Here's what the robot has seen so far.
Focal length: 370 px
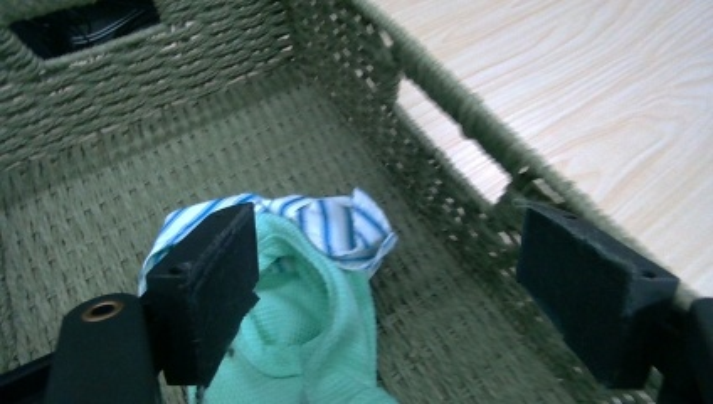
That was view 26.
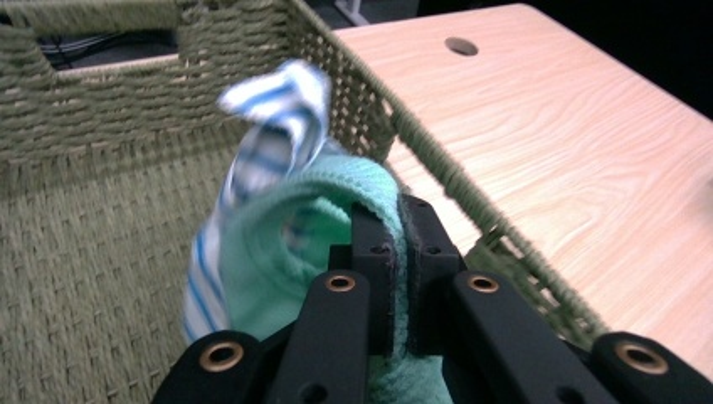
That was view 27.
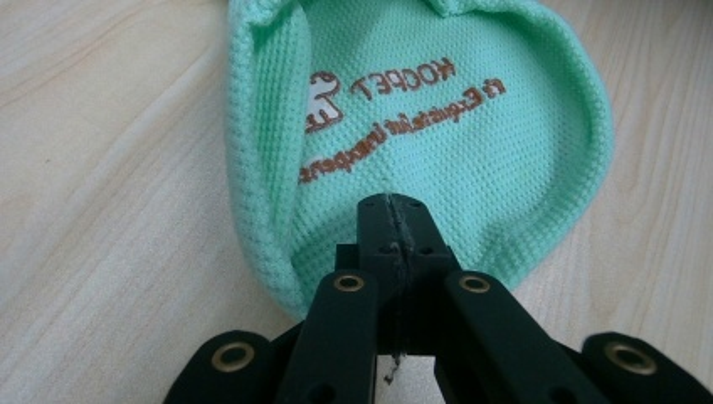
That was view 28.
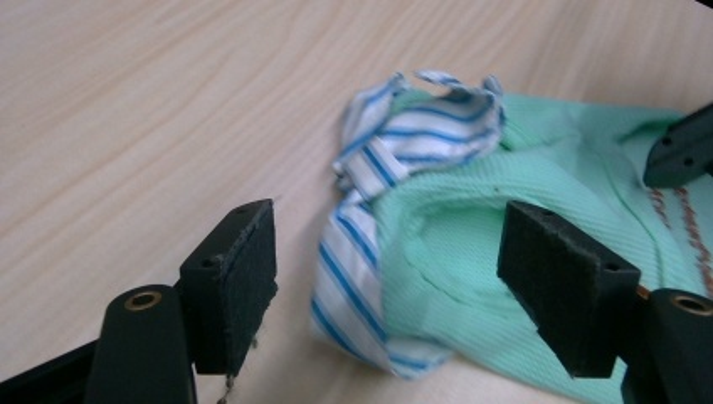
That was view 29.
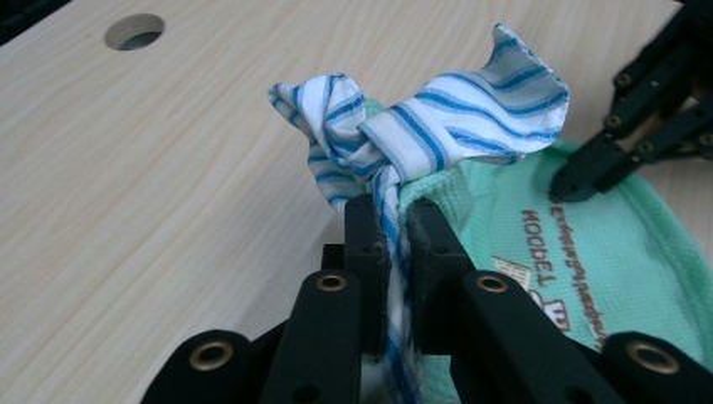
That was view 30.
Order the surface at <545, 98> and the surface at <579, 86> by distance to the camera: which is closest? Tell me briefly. Pretty sure it's the surface at <545, 98>.
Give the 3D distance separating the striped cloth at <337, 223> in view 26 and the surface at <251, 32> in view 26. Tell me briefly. That's roughly 0.186 m.
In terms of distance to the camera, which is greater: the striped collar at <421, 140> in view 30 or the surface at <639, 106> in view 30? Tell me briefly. The surface at <639, 106> in view 30 lies farther out.
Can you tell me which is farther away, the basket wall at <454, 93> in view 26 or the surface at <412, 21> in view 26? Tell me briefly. Farther: the surface at <412, 21> in view 26
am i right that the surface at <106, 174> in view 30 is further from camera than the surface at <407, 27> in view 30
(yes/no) no
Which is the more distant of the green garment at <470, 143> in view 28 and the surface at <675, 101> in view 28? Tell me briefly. The more distant is the surface at <675, 101> in view 28.
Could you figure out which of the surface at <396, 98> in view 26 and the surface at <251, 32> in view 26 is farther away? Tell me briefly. The surface at <251, 32> in view 26, it's more distant.
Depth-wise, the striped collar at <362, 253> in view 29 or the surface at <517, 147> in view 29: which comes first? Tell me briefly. The closer one is the striped collar at <362, 253> in view 29.
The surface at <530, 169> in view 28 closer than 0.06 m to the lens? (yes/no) no
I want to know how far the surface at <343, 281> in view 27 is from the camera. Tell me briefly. Depth: 0.074 m.
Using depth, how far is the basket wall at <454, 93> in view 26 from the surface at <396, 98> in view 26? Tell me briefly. Estimated: 0.056 m.
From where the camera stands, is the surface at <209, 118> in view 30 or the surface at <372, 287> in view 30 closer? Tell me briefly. The surface at <372, 287> in view 30 is closest.
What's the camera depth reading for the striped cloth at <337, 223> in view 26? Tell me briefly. Approximately 0.198 m.
